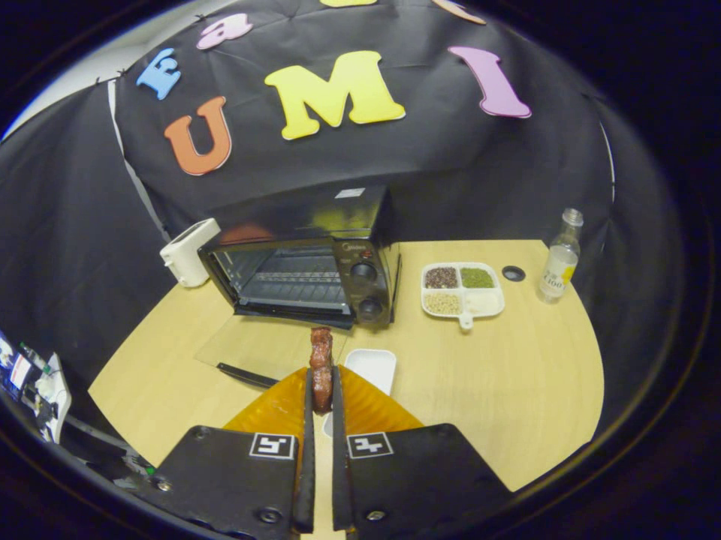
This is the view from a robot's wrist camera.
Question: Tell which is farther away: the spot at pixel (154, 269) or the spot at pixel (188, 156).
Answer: the spot at pixel (154, 269)

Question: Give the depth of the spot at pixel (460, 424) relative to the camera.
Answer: 23.8 centimeters

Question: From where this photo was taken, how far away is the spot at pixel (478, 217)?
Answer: 62.5 centimeters

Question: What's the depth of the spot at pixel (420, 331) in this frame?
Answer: 38.8 centimeters

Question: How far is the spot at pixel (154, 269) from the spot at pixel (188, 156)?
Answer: 57.5 centimeters

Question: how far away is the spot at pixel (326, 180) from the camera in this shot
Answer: 63.9 centimeters

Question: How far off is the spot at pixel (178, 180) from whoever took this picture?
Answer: 67.6 centimeters

